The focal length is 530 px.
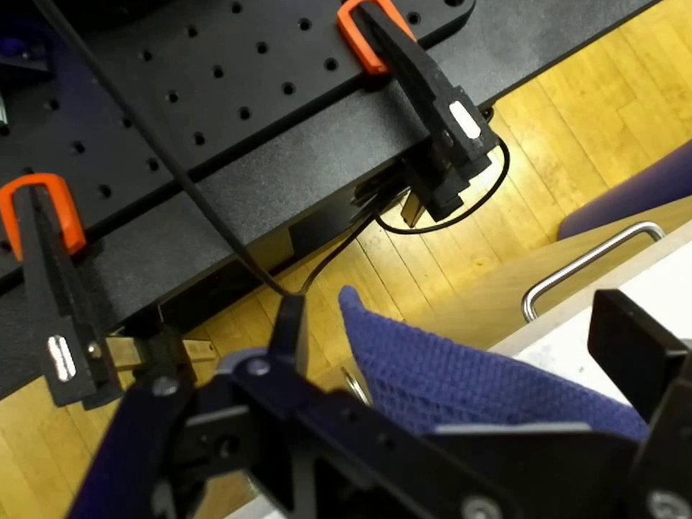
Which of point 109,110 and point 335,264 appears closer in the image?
point 109,110

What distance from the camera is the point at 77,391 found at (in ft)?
0.676

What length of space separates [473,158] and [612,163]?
1044 mm

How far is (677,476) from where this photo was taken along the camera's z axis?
0.074 meters

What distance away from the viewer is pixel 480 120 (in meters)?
0.234

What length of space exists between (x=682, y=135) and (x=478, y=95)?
1.112 meters

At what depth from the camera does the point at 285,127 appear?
10.75 inches

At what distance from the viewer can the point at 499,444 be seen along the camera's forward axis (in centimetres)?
9.3

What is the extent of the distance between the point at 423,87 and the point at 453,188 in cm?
8.3

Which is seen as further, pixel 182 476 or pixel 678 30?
pixel 678 30

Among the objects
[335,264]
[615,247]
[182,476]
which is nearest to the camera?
[182,476]

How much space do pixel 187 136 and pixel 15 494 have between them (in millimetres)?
1038

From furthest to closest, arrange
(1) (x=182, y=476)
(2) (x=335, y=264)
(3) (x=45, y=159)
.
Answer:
(2) (x=335, y=264) > (3) (x=45, y=159) > (1) (x=182, y=476)

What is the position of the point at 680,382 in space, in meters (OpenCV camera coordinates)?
(0.063, 0.023, 0.099)

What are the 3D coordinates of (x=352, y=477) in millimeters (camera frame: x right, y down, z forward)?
(1, 34, 82)

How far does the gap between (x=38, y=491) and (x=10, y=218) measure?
0.984 m

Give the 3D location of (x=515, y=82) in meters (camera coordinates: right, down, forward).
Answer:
(0.091, -0.095, 0.282)

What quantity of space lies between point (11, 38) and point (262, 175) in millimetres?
130

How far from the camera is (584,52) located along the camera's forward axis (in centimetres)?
114.3

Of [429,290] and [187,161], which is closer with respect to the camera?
[187,161]

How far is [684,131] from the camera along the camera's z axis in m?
1.152

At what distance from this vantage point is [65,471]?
39.55 inches

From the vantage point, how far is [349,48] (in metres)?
0.269
